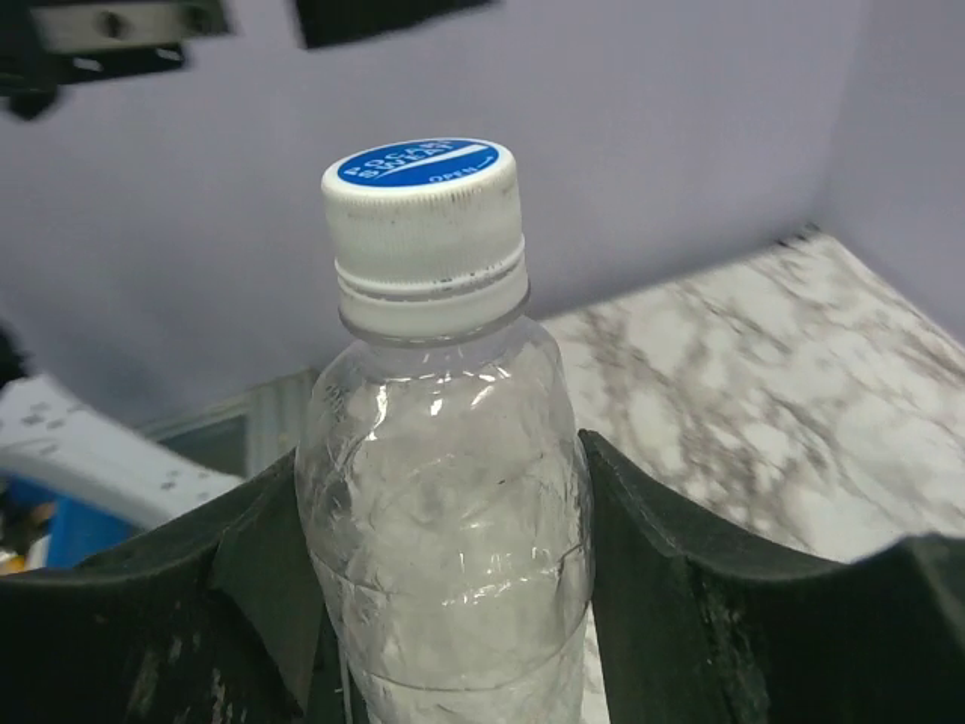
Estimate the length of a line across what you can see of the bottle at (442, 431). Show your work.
Actual size ≈ 5.2 cm
Edges: (304, 435), (575, 429)
Size in pixels = √((575 - 304)² + (435 - 429)²) = 271 px
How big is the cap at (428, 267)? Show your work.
Actual size ≈ 3.2 cm
Edges: (414, 140), (436, 337)
Size in pixels = √((436 - 414)² + (337 - 140)²) = 198 px
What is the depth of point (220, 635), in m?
0.074
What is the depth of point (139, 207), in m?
0.586
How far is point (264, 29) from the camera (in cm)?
50.5
